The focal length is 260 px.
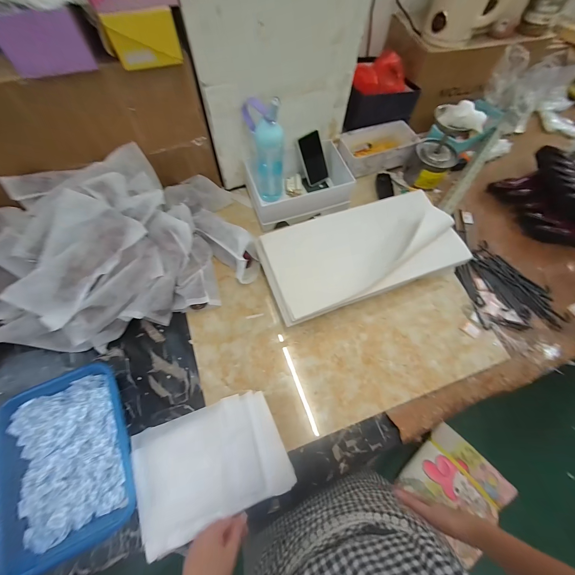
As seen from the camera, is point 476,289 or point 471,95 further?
point 471,95

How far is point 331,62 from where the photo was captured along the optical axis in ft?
2.074

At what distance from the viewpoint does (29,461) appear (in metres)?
0.579

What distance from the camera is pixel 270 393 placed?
64.8cm

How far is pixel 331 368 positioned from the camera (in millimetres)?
672

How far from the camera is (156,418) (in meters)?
0.634

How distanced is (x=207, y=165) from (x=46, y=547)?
0.970 m

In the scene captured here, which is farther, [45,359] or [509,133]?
[509,133]

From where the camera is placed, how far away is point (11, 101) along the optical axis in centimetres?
50.0

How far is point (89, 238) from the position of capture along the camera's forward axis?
1.903 feet

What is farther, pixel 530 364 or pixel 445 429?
pixel 445 429

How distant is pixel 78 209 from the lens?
59.7 centimetres

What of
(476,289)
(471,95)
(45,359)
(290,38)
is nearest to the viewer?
(290,38)

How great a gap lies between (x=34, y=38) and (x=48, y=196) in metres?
0.280

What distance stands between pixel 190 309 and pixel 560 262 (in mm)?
1192

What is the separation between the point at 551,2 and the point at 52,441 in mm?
1802

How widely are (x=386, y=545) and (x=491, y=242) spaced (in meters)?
0.989

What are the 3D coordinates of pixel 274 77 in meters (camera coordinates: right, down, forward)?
(-0.031, -0.505, 0.622)

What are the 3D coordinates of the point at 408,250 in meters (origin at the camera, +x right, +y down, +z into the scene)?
(0.340, -0.104, 0.724)

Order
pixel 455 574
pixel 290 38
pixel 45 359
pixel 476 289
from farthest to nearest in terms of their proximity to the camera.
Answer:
pixel 476 289, pixel 45 359, pixel 290 38, pixel 455 574

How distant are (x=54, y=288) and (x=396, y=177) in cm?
108.3

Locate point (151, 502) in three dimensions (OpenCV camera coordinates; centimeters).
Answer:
(-28.4, 45.0, 54.1)

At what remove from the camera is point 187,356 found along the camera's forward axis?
27.62 inches
